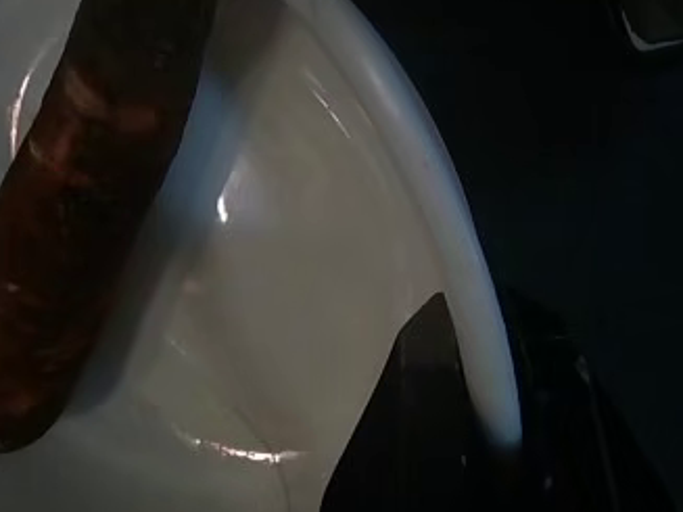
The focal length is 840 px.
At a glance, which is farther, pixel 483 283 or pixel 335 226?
pixel 335 226

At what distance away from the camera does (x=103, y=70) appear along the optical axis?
0.111 meters

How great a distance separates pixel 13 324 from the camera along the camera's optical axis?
14.0cm

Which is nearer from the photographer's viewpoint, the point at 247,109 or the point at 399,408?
the point at 399,408

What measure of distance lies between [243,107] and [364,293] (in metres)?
0.033

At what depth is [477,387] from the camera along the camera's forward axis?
0.073m

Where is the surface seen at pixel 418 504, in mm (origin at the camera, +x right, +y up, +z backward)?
(6, -20, -66)

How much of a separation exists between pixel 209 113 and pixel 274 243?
2.2 cm

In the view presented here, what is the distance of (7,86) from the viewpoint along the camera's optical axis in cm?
14.5

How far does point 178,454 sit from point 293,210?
0.055m

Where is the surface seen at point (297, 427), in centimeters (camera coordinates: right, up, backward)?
(-0.7, -2.8, -14.1)

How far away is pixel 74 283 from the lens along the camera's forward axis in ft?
0.441

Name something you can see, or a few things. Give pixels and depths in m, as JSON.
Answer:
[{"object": "white bowl", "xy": [379, 113], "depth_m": 0.070}]

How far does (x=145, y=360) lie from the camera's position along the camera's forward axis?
0.509 ft

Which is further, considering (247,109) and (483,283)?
(247,109)

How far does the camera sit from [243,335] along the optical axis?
0.466 ft

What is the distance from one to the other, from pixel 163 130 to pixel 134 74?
0.010 meters

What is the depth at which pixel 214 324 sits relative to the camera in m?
0.145
